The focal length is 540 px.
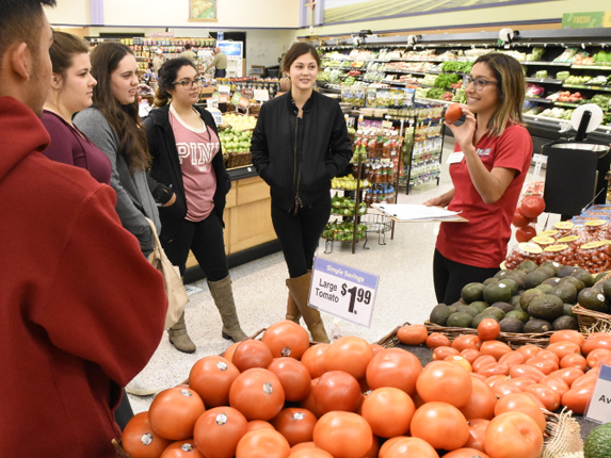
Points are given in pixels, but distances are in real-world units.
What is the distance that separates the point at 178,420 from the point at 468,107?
193 cm

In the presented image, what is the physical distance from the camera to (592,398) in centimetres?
124

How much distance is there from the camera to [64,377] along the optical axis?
3.09ft

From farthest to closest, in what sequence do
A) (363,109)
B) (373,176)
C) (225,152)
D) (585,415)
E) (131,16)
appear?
(131,16) → (363,109) → (373,176) → (225,152) → (585,415)

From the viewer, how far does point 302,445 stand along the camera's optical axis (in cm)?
104

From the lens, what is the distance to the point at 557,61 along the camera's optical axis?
917 centimetres

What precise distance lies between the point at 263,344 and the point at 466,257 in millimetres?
1465

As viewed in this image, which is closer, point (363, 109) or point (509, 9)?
point (363, 109)

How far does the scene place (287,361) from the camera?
3.96ft

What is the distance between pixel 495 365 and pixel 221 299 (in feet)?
6.57

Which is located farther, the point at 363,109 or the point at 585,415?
the point at 363,109

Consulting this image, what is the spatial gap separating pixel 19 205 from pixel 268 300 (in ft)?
10.6

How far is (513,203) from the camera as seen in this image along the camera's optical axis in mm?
2445

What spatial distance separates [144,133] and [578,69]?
8761mm

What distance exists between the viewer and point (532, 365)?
1632 millimetres

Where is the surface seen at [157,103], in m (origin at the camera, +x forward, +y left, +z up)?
(3.40, 0.94, 0.79)

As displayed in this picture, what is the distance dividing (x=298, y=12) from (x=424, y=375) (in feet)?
66.1

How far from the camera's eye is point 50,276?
0.85m

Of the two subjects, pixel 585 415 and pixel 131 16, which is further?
pixel 131 16

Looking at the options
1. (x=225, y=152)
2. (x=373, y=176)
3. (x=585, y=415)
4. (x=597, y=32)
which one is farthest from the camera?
(x=597, y=32)

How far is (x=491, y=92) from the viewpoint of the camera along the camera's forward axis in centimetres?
236

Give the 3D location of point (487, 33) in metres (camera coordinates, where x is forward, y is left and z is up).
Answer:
(10.74, -3.59, 3.85)

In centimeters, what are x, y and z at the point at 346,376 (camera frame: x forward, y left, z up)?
(116, -9, -32)
